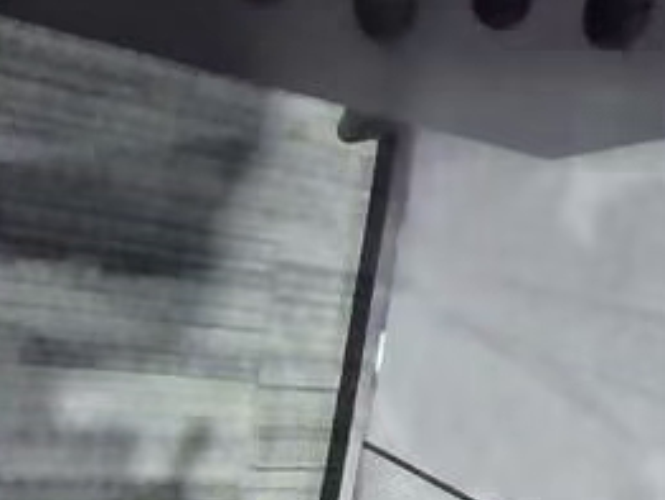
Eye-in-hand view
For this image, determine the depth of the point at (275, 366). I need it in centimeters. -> About 67 centimeters.
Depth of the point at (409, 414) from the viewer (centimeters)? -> About 58 centimeters.
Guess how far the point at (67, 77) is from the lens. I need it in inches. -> About 24 inches.
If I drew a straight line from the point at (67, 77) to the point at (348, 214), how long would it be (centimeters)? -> About 24 centimeters.
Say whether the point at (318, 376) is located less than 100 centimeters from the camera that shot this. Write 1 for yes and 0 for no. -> 1
